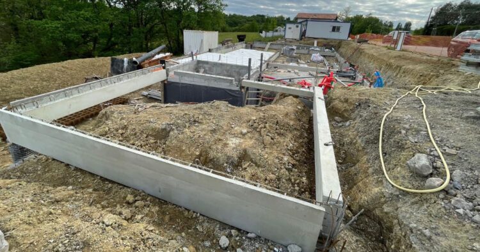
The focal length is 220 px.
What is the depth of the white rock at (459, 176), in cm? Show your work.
Edge pixels: (451, 176), (465, 176)
True size: about 24.9 cm
Size in pixels = 465 - 451 = 14 px
Depth = focal length * true size / size in pixels = 220 * 24.9 / 14 = 391.3 cm
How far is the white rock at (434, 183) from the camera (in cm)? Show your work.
Edge pixels: (424, 183), (444, 181)
True size: about 32.5 cm
Size in pixels = sqrt((444 - 424)^2 + (183 - 181)^2) = 20 px
Depth = focal length * true size / size in pixels = 220 * 32.5 / 20 = 357.5 cm
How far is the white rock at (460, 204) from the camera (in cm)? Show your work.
Edge pixels: (450, 201), (472, 205)
True size: about 33.9 cm
Size in pixels = sqrt((472 - 450)^2 + (205 - 201)^2) = 22 px
Depth = focal length * true size / size in pixels = 220 * 33.9 / 22 = 339.0 cm
